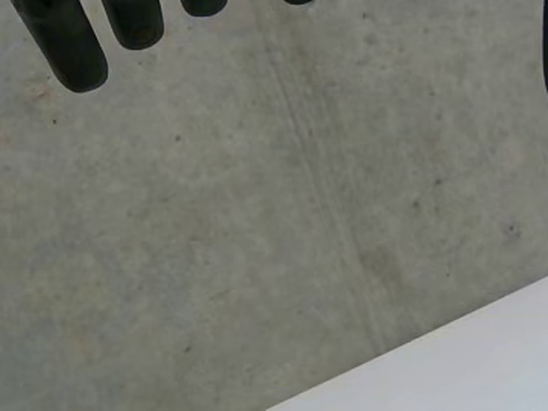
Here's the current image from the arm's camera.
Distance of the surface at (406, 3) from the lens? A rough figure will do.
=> 70 cm
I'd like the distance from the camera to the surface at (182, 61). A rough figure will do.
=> 65 cm
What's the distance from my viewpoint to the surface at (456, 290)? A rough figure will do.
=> 72 cm
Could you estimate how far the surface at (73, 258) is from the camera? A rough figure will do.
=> 63 cm
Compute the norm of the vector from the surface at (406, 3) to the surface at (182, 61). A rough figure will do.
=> 27 cm
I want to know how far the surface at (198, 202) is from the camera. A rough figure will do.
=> 65 cm
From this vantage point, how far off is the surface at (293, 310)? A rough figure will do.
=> 68 cm
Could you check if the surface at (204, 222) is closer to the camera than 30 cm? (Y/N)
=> N
